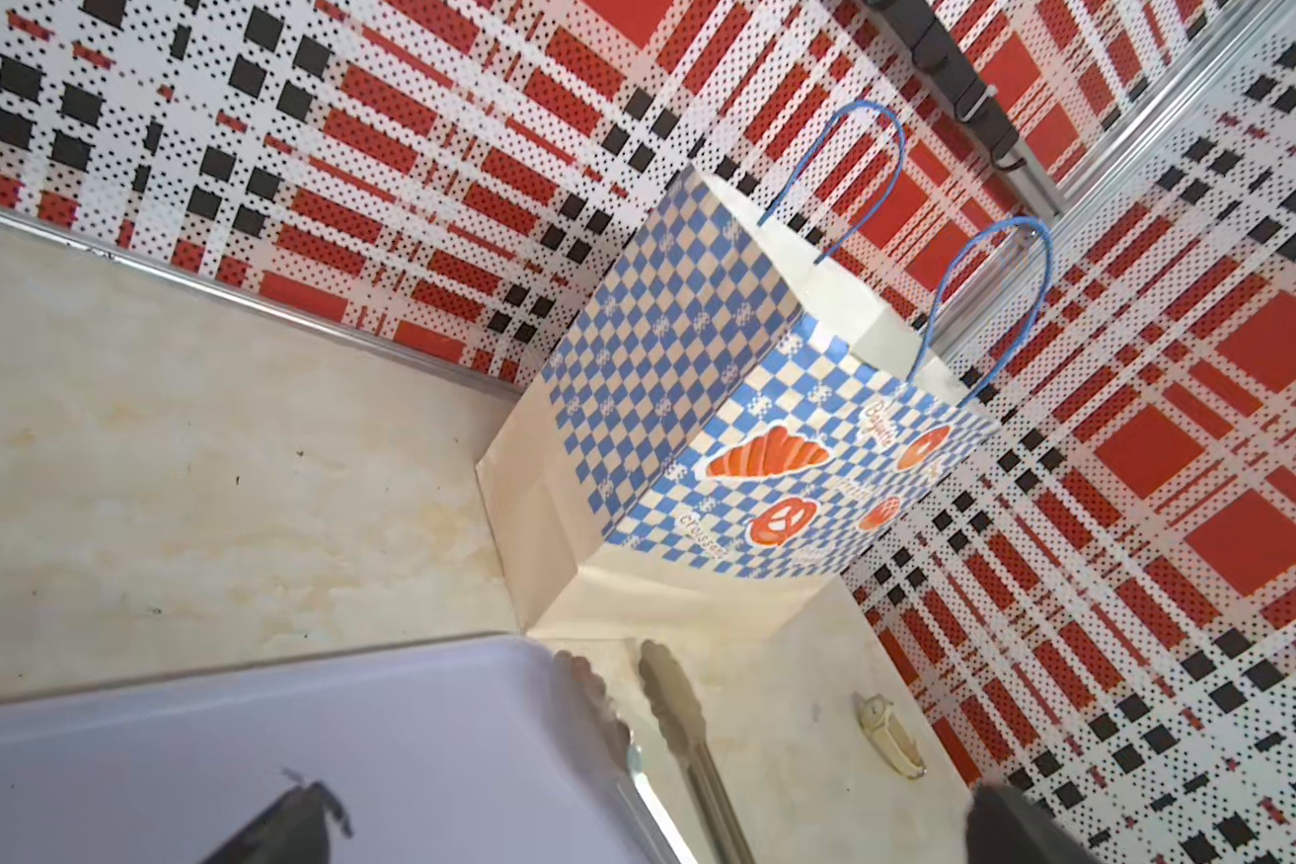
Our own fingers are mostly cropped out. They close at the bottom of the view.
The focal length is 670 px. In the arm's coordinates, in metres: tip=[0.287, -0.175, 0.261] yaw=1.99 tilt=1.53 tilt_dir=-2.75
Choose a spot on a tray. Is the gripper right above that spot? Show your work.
Tray: at (47, 817)
Where the gripper would land: below the image
Gap right in the image ≈ -0.097 m
Gap up in the image ≈ 0.098 m
Image right, in the arm's axes = (cos(yaw), sin(yaw)) = (cos(1.99), sin(1.99)) = (-0.407, 0.913)
Image up, in the arm's axes = (-sin(yaw), cos(yaw)) = (-0.913, -0.407)
Move = gap right × image right + gap up × image up = -0.097 × (-0.407, 0.913) + 0.098 × (-0.913, -0.407) = (-0.050, -0.128) m
Target = tip + move = (0.287, -0.175) + (-0.050, -0.128) = (0.237, -0.303) m
Length of the move = √((-0.050)² + (-0.128)²) = 0.137 m
Lined up (within 0.02 m)? 0.137 ≥ 0.02, so no
